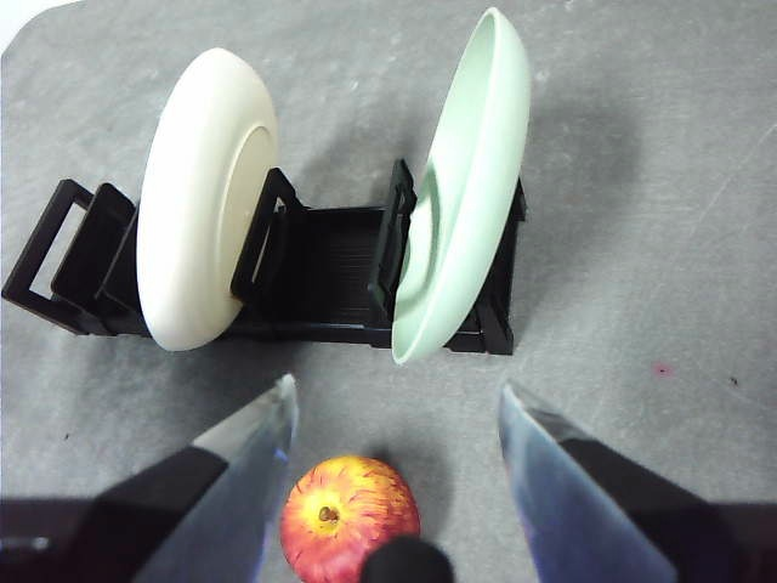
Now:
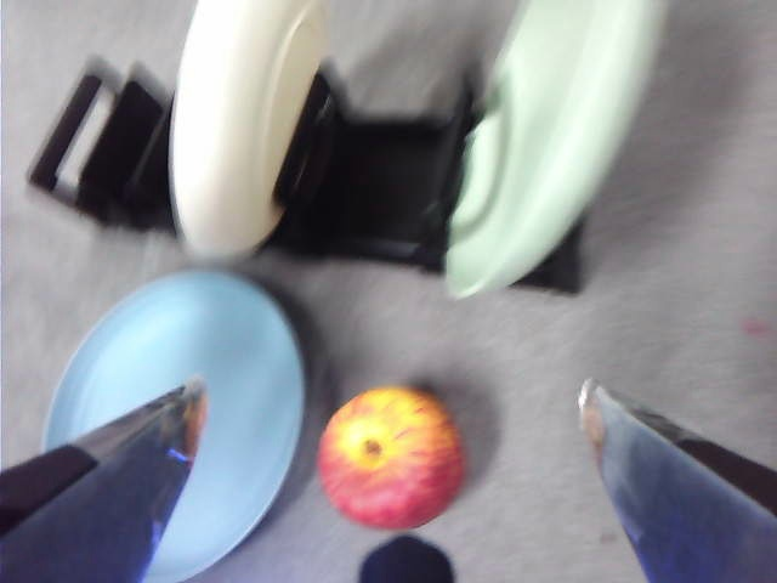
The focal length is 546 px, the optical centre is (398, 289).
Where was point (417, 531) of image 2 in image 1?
out of view
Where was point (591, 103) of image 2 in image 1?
[469, 194]
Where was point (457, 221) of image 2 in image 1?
[401, 296]
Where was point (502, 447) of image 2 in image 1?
[456, 503]
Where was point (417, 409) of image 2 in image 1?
[368, 472]
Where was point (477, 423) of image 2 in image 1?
[433, 483]
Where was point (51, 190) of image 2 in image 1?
[24, 306]
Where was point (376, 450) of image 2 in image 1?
[333, 515]
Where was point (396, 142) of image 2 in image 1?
[343, 232]
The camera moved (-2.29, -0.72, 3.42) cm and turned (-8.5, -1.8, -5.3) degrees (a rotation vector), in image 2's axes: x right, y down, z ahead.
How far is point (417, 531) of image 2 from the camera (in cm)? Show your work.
Same point in image 1: out of view, so can't triangulate
Depth ≈ 30.9 cm
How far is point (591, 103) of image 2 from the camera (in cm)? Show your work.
Same point in image 1: (469, 194)
Lens distortion: small
Corrected for the turn = (469, 194) rotated by (8.5, 1.8, 5.3) degrees = (502, 115)
Disparity in x = 502 - 591 = -89 px
Pixels from centre = 502 - 398 = 104 px
Depth = (focal length · move right - pixels from centre · move ahead) / disparity = (546 · (-2.29) - 104 · 3.42) / (-89) = (-1250.34 - 355.68) / (-89) = -1606.02 / (-89) = 18.0 cm
